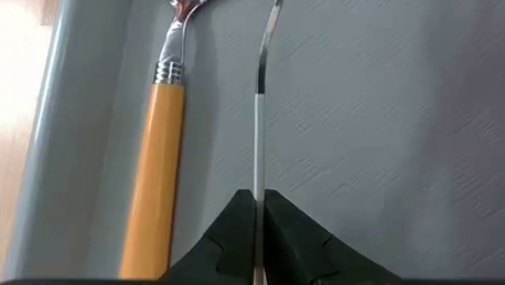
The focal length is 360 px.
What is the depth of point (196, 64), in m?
0.13
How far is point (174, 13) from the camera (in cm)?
13.6
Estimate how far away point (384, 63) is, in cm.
11.4
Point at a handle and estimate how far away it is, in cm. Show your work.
Location: (148, 241)
Opposite edges: (136, 178), (174, 185)
Size in the image = sqrt((174 - 136)^2 + (185 - 178)^2) = 39 px
Actual size ≈ 1.4 cm
Depth = focal length * actual size / size in the image = 360 * 1.4 / 39 = 12.9 cm
